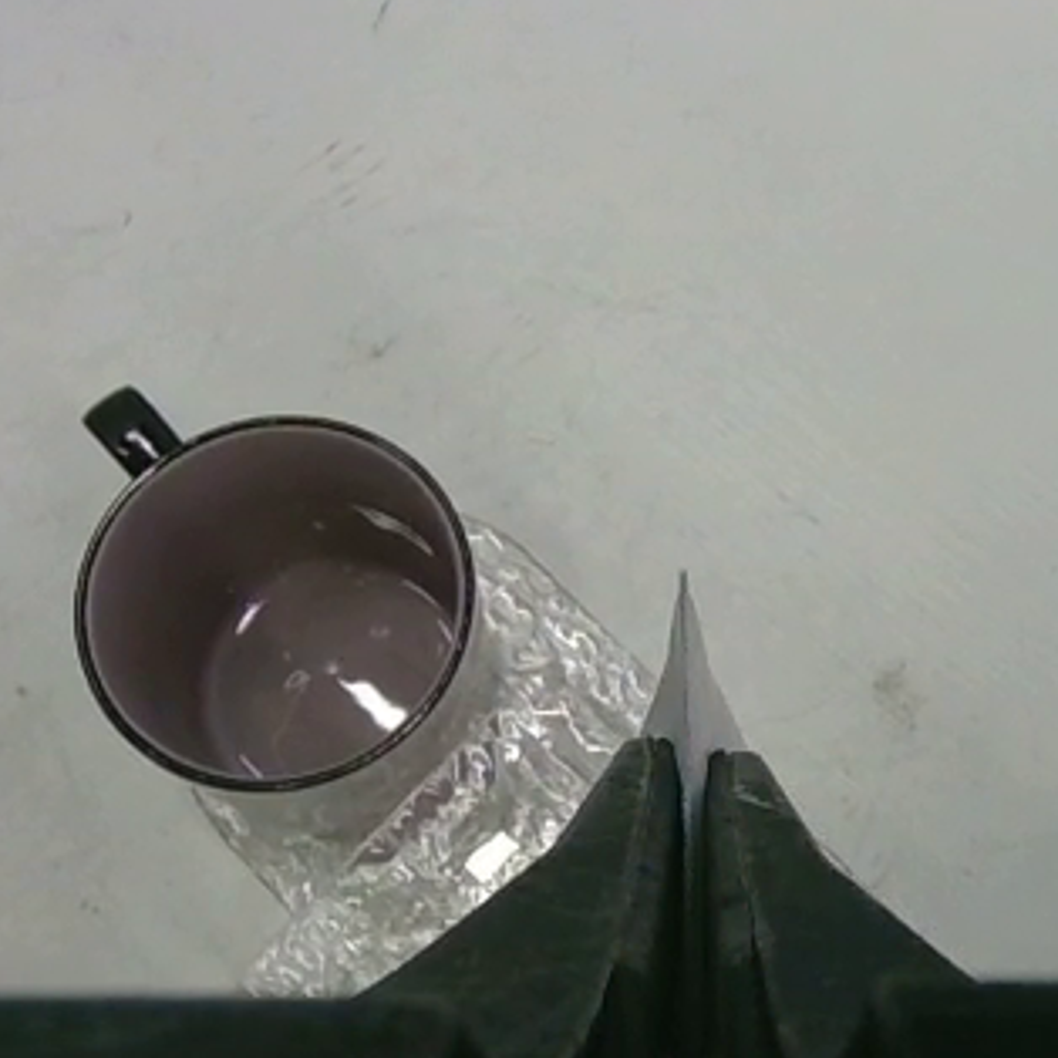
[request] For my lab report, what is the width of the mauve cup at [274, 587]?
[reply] 8.7 centimetres.
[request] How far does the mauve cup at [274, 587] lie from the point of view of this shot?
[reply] 37.4 centimetres.
